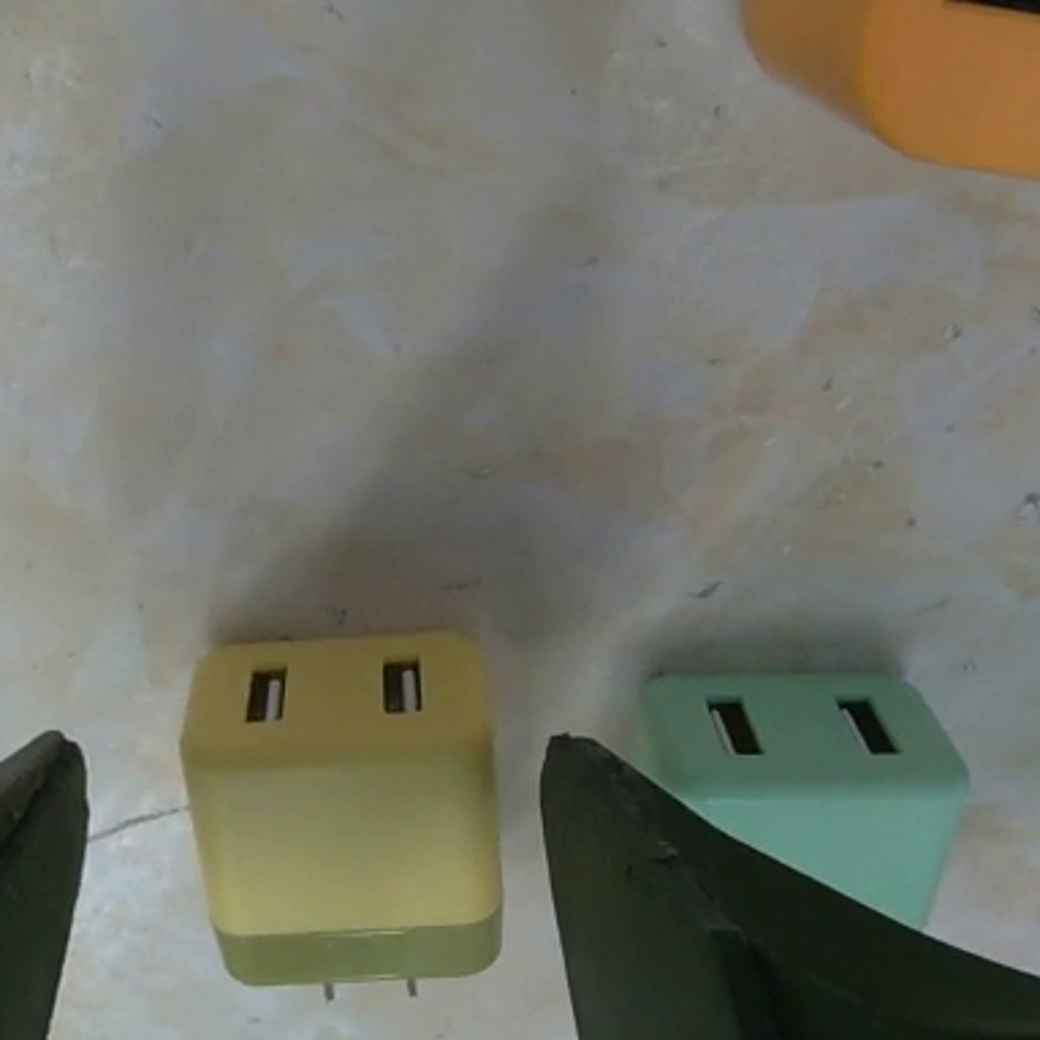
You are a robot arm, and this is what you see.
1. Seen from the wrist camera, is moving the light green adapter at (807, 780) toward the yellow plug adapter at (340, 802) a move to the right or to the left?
Left
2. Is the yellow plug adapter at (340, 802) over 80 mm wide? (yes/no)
No
